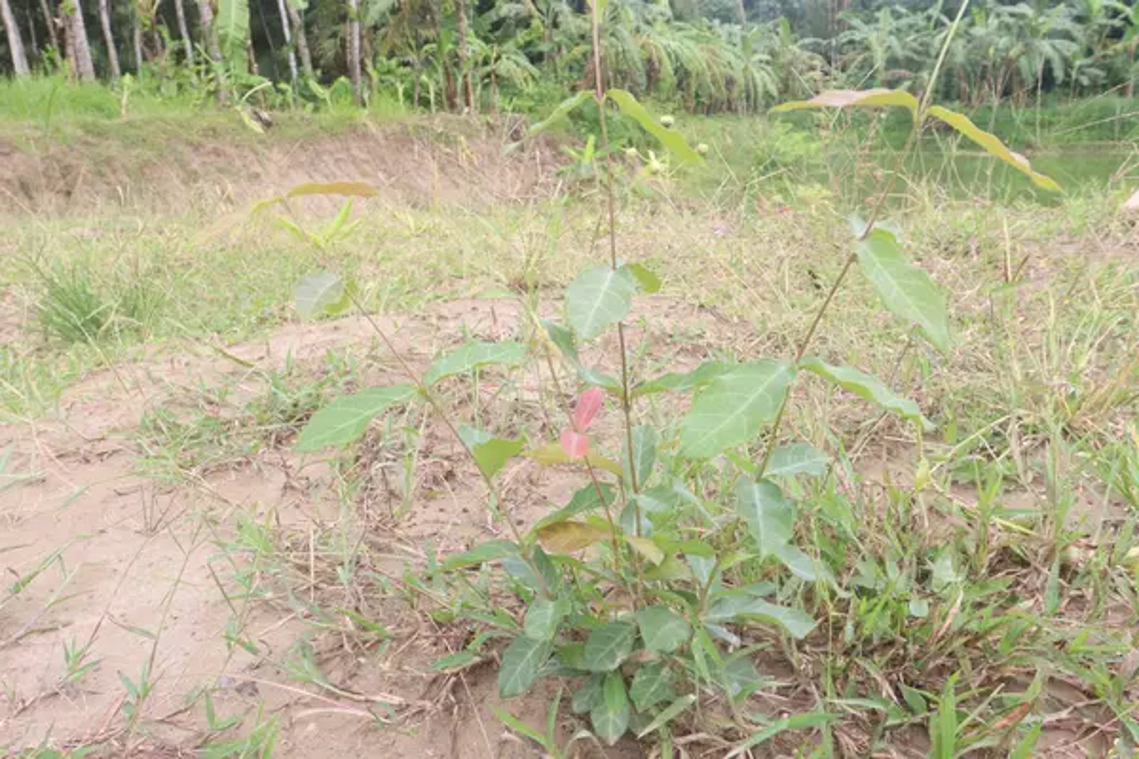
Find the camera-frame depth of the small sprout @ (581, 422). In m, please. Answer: 0.903 m.
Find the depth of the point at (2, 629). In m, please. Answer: 1.238 m.
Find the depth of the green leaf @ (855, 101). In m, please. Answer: 0.802 m.
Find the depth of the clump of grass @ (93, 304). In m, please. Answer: 2.422 m.
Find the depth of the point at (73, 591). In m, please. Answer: 1.300 m.
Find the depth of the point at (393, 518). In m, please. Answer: 1.416 m.
